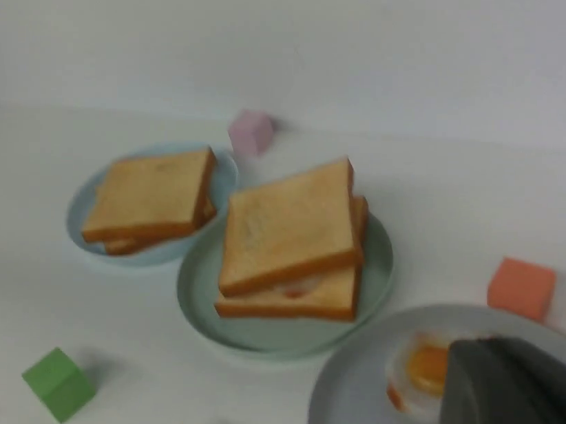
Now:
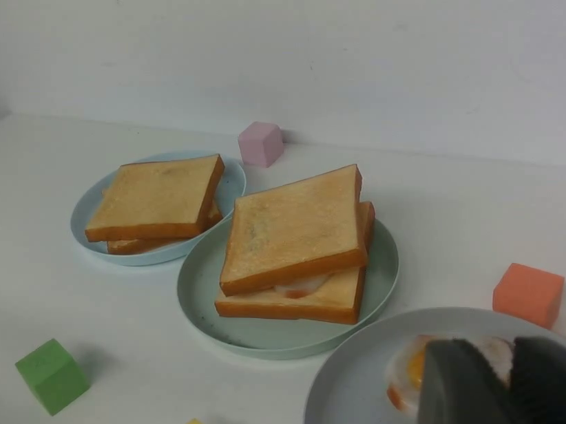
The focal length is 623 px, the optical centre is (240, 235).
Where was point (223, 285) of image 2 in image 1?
[222, 287]
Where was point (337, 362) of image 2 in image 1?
[337, 363]
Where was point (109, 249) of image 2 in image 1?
[106, 250]
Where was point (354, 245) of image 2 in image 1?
[348, 244]
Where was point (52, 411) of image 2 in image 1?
[61, 420]
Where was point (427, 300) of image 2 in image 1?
[423, 294]
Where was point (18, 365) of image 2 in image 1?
[24, 375]
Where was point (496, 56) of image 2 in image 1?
[486, 42]
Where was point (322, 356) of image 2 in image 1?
[322, 357]
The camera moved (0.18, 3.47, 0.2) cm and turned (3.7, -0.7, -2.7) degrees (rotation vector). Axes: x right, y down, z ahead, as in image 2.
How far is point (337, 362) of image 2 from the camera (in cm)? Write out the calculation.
Same point in image 1: (337, 363)
Lens distortion: small
Without the rotation = (337, 363) rotated by (-3.7, 0.7, 2.7) degrees = (339, 411)
Parallax in y = 411 - 362 = 49 px
Pixels from centre = 411 - 235 = 176 px
Depth = (focal length × move down - pixels from centre × move ahead) / parallax = (623 × 3.47 - 176 × 0.2) / 49 = (2161.81 - 35.2) / 49 = 2126.61 / 49 = 43.4 cm
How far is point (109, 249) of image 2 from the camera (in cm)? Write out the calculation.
Same point in image 1: (106, 250)
Lens distortion: small
Without the rotation = (106, 250) rotated by (-3.7, 0.7, 2.7) degrees = (112, 284)
Parallax in y = 284 - 249 = 35 px
Pixels from centre = 284 - 235 = 49 px
Depth = (focal length × move down - pixels from centre × move ahead) / parallax = (623 × 3.47 - 49 × 0.2) / 35 = (2161.81 - 9.8) / 35 = 2152.01 / 35 = 61.5 cm
